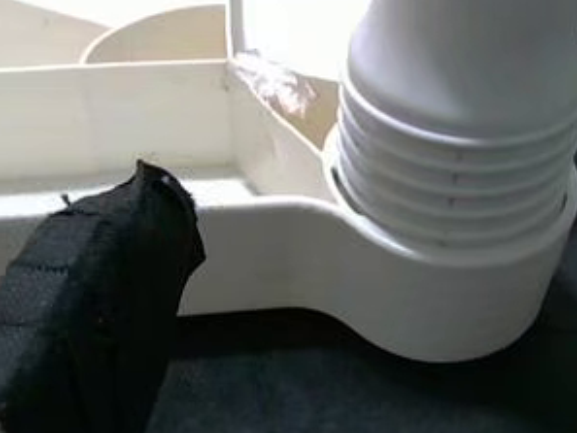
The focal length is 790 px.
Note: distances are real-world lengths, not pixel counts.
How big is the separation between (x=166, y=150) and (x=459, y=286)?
0.305ft

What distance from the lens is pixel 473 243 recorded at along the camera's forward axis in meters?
0.15

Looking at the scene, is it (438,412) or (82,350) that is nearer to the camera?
(82,350)

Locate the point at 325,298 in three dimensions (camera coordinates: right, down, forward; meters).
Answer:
(0.008, 0.017, 0.173)

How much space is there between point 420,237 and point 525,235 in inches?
0.82

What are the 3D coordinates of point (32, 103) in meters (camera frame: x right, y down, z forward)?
(-0.063, -0.028, 0.201)

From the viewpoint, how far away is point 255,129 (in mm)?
192

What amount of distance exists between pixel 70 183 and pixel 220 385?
80 mm

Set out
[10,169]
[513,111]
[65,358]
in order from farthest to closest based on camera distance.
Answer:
[10,169] > [513,111] > [65,358]

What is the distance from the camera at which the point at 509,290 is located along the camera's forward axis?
0.16m

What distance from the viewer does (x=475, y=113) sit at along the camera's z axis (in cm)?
13.2

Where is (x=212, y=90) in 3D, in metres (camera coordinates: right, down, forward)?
(-0.019, -0.031, 0.198)

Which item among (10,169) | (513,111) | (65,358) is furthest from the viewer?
(10,169)

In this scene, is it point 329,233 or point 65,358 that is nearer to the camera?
point 65,358

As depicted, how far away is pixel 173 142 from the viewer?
210mm

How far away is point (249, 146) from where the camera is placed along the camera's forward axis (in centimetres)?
20.1

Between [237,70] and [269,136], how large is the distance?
1.8 centimetres

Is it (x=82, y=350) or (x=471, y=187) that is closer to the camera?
(x=82, y=350)

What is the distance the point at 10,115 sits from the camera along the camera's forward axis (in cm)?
20.3

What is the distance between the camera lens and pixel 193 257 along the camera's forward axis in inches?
4.13

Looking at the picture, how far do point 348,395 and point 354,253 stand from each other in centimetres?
3.0

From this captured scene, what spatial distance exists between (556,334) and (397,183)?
2.30 inches

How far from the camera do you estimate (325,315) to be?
18.1 cm
